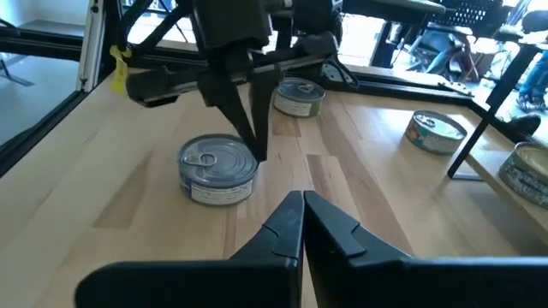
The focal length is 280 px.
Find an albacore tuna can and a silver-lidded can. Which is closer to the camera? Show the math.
Albacore tuna can: at (217, 162), depth: about 27.9 cm
Silver-lidded can: at (300, 94), depth: about 45.3 cm
Depths: 27.9 < 45.3
Closer: albacore tuna can
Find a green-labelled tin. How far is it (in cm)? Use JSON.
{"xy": [524, 168], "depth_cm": 29.7}
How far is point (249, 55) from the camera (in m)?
0.224
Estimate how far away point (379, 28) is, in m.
2.607
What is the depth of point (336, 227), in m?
0.073
